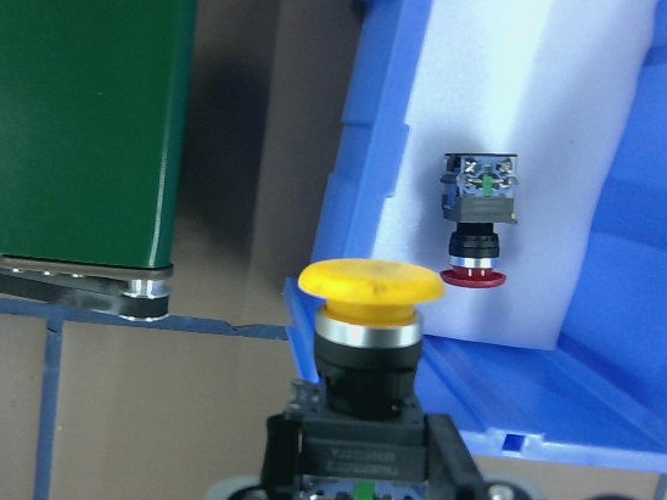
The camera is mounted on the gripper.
Estimate the real-world distance between pixel (426, 125) and pixel (254, 433). Measure in centimetres.
Answer:
The segment joining pixel (426, 125) and pixel (254, 433) has a length of 24 centimeters.
Estimate, in the real 3D scene, the distance from pixel (391, 405) to pixel (410, 86). Measure in centimetres.
Answer:
A straight line from pixel (391, 405) to pixel (410, 86) would be 13 centimeters long.
What's the depth of pixel (410, 86) in this frame? Measure in centimetres.
Answer:
Pixel (410, 86) sits 23 centimeters from the camera.
which one closer to camera, pixel (426, 125) or pixel (391, 405)?
Answer:
Of pixel (426, 125) and pixel (391, 405), nearest the camera position is pixel (391, 405).
Verify: pixel (426, 388) has smaller depth from the camera than pixel (536, 321). (Y/N)
Answer:
Y
How much is the distance from pixel (274, 392) to pixel (536, 321)? Measure in centimetres.
Answer:
The estimated distance from pixel (536, 321) to pixel (274, 392) is 18 centimeters.
What's the distance to pixel (274, 392) from the camera position? Measure in centimetres.
Answer:
The distance from the camera to pixel (274, 392) is 39 centimeters.
